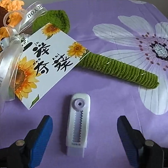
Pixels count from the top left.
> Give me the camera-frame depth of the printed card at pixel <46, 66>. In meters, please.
0.159
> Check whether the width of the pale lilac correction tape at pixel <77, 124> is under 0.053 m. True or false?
true
